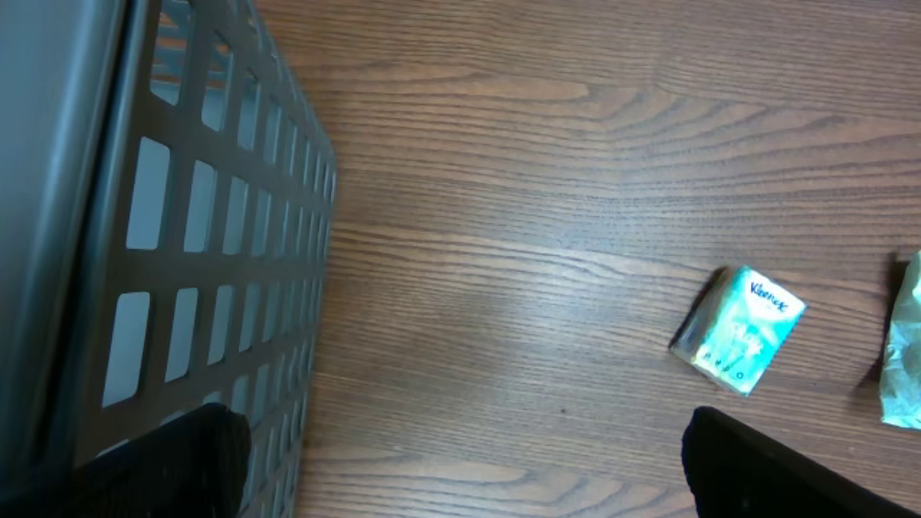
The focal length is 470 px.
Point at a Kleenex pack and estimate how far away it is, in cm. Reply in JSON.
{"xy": [740, 324], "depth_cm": 30.6}
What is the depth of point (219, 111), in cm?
14.3
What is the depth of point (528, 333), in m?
0.338
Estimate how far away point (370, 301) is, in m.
0.342
